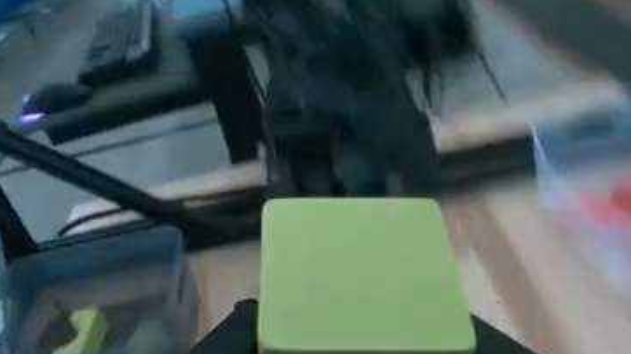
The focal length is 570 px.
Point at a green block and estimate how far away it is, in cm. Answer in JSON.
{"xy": [365, 319], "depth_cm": 8.1}
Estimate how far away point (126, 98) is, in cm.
97.7
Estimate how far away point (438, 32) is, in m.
0.328
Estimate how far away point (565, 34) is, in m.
2.945
